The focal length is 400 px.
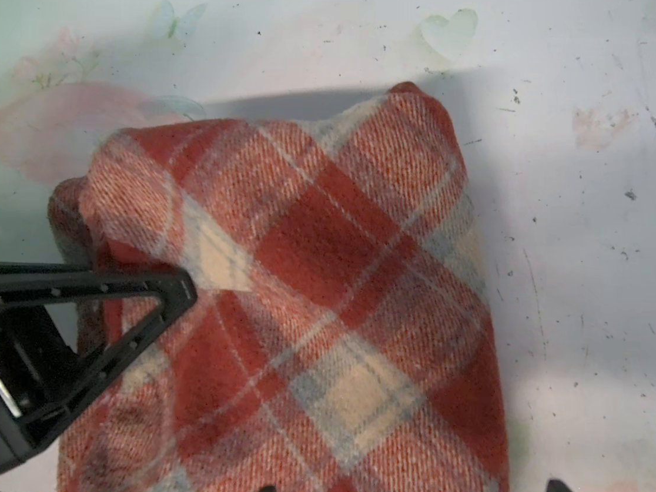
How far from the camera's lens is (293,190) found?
0.546ft

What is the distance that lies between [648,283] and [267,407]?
179mm

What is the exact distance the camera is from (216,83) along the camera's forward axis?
28.9 cm

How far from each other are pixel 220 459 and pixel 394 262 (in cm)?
10.2

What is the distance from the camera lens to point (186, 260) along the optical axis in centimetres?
18.5

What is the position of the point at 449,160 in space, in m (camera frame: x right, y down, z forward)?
(0.054, -0.034, 0.166)

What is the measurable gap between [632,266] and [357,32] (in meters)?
0.205

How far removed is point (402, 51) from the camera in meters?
0.243

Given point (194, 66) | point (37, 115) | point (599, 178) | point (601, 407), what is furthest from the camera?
point (37, 115)

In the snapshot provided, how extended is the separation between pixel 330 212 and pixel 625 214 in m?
0.143

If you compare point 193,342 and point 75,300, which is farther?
point 193,342

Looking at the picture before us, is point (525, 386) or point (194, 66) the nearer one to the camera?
point (525, 386)

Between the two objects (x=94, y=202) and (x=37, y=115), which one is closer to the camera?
(x=94, y=202)

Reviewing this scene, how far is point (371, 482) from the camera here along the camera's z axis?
0.477 feet

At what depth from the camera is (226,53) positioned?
293 mm

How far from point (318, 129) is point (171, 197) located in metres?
0.066

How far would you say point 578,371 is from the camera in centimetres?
16.1

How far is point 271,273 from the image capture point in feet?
0.543

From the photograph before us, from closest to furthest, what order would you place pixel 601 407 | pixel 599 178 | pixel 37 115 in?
pixel 601 407
pixel 599 178
pixel 37 115

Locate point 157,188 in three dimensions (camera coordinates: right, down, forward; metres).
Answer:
(-0.067, -0.021, 0.183)

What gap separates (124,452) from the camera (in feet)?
0.606

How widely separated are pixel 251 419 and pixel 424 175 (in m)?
0.118

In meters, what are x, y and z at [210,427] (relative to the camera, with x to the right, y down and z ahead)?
(-0.047, 0.071, 0.173)
